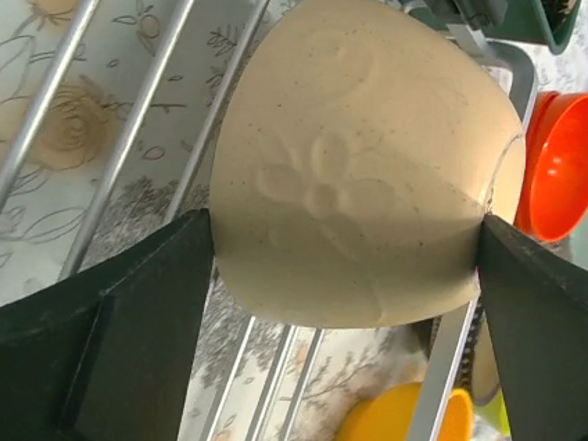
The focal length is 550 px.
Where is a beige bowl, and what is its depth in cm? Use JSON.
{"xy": [369, 146], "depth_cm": 13.0}
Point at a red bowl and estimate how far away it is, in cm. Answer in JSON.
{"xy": [585, 136], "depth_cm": 42.1}
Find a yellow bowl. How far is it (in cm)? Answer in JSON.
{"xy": [369, 440], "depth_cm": 31.8}
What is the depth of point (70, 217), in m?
0.17
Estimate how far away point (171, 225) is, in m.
0.13
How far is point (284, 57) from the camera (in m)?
0.14
